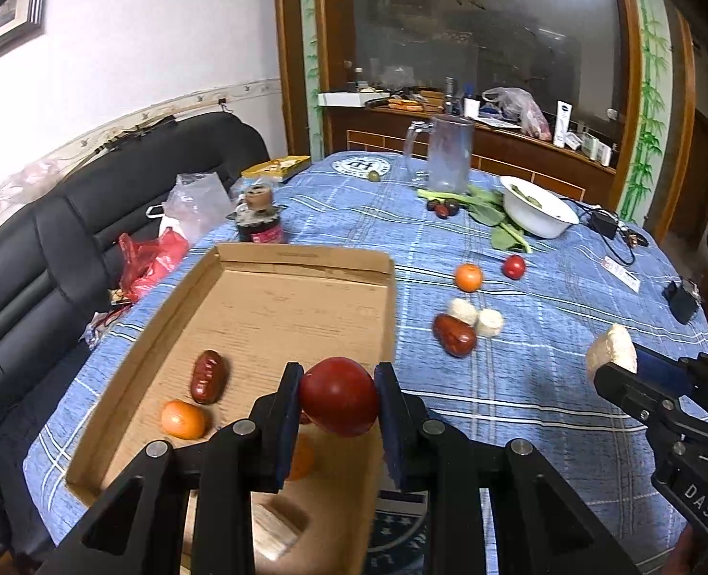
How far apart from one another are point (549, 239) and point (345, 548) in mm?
483

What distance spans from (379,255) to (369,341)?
0.09 m

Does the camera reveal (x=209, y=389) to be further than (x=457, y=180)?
No

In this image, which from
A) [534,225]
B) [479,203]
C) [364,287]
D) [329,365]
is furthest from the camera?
[479,203]

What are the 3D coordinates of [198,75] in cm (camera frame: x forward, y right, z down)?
(98.6, -71.5, -101.4)

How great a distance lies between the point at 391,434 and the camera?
8.0cm

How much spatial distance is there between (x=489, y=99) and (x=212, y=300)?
3.804ft

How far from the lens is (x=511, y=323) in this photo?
0.898ft

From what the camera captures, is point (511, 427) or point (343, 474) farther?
point (511, 427)

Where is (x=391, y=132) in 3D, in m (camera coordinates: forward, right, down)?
(1.040, 0.150, -0.602)

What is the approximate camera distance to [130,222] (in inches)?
30.91

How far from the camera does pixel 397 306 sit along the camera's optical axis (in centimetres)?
29.5

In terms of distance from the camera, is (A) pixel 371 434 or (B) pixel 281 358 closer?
(A) pixel 371 434

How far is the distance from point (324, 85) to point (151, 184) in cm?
83.2

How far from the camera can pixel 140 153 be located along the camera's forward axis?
79.8 cm

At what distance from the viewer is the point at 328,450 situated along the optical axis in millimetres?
179

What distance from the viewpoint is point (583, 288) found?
1.042ft

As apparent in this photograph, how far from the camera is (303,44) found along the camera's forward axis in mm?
1113

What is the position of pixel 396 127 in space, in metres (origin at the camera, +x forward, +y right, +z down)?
(1.009, 0.170, -0.609)

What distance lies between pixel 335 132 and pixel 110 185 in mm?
957

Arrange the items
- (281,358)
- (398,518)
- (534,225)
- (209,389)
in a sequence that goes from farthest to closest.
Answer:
(534,225) > (281,358) > (209,389) > (398,518)

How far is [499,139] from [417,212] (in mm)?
644

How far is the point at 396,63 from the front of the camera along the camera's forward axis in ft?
3.35
